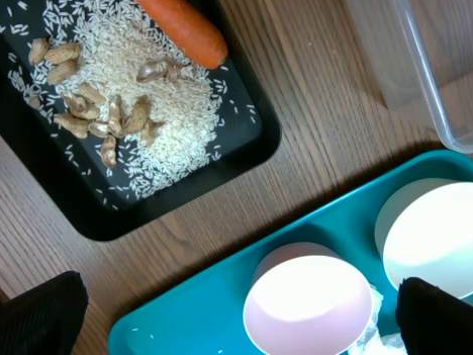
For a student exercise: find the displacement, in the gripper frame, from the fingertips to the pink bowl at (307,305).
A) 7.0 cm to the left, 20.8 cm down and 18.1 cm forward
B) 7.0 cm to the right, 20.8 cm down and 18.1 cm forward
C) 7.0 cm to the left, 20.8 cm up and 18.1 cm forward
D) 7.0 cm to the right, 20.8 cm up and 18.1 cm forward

B)

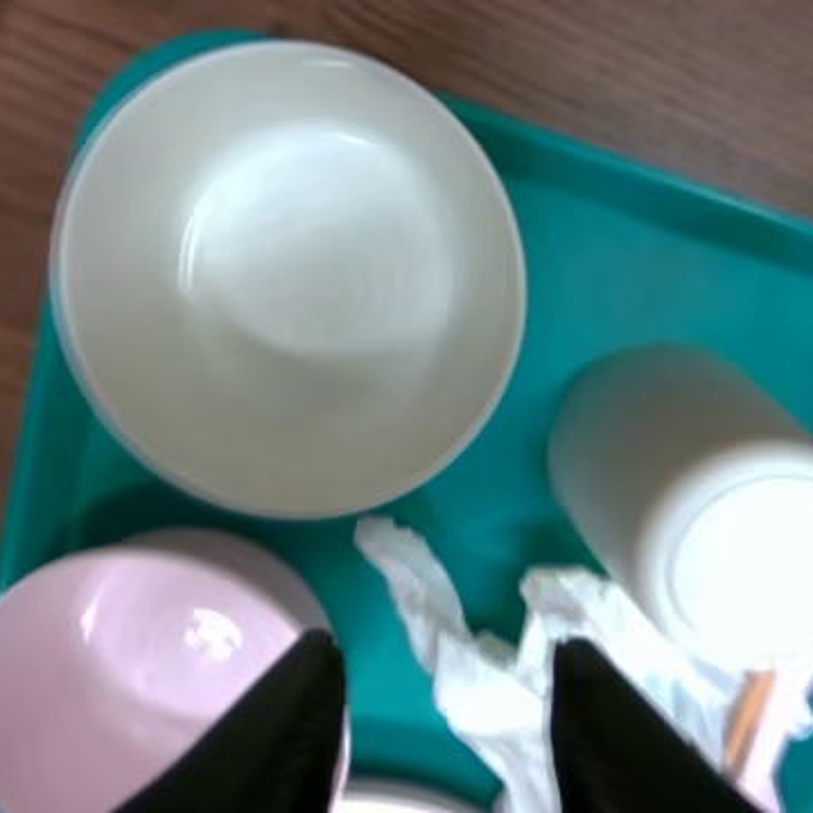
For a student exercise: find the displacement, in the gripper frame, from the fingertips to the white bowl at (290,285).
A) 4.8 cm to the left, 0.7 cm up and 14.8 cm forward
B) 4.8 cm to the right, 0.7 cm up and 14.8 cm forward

A)

